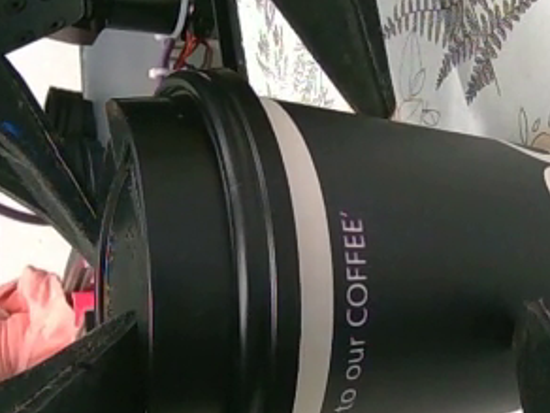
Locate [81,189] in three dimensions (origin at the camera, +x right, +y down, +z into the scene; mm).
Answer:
(-46, -4, 183)

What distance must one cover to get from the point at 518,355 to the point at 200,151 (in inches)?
2.90

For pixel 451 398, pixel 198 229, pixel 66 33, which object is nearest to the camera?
pixel 198 229

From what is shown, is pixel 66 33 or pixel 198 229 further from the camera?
pixel 66 33

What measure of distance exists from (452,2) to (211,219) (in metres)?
0.158

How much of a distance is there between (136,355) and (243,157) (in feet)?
0.131

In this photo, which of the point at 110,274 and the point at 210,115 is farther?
the point at 110,274

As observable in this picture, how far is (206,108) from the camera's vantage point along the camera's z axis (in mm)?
139

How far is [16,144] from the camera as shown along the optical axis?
0.172 m

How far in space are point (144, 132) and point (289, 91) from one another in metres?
0.247

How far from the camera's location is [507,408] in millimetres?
158

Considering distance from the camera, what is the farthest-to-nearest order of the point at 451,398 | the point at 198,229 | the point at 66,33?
the point at 66,33, the point at 451,398, the point at 198,229

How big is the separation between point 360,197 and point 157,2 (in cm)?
38.8

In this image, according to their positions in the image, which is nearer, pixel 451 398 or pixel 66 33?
pixel 451 398

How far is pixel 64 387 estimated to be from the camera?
0.103 metres

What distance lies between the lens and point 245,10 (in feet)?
1.427

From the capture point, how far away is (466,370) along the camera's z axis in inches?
5.70

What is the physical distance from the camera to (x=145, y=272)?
12.3 cm

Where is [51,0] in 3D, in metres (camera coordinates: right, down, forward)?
(-0.063, -0.058, 0.217)

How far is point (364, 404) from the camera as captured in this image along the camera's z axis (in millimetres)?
136

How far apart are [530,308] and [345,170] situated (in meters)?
0.044

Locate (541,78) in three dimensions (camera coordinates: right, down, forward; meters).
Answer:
(0.077, -0.037, 0.208)

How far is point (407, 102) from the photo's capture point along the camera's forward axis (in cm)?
27.4
